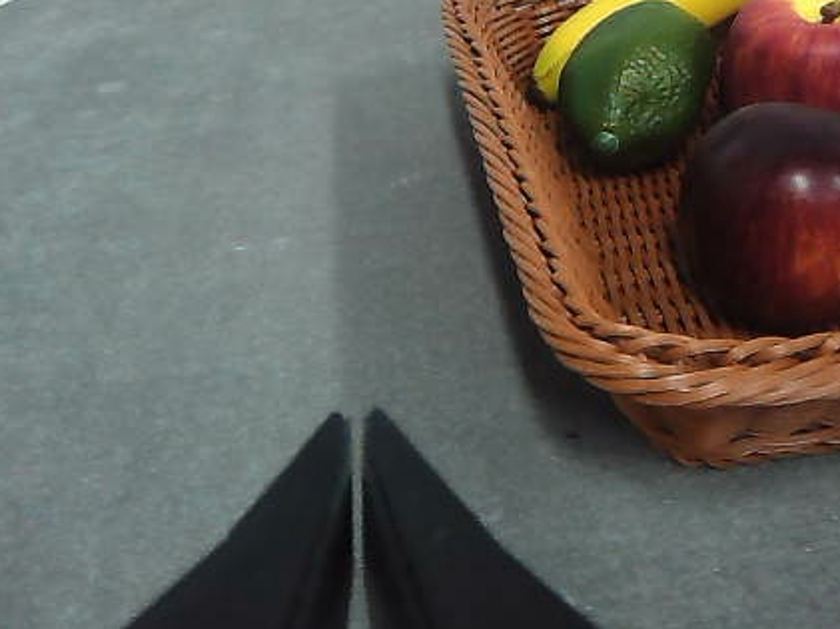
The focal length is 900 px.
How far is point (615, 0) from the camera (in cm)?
40.1
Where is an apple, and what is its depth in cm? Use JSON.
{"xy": [837, 38], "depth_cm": 30.6}
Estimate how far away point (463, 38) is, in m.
0.379
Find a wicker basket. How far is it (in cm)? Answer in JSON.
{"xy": [723, 394], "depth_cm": 20.3}
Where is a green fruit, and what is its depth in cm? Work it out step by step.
Position in the image: (637, 74)
Edge pixels: (581, 142), (701, 22)
Span in pixels = sqrt((701 - 581)^2 + (142 - 22)^2) = 170 px
Physical span ≈ 7.0 cm
Distance from the camera = focal length * physical span / span in pixels = 900 * 7.0 / 170 = 37.1 cm
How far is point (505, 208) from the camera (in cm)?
27.5
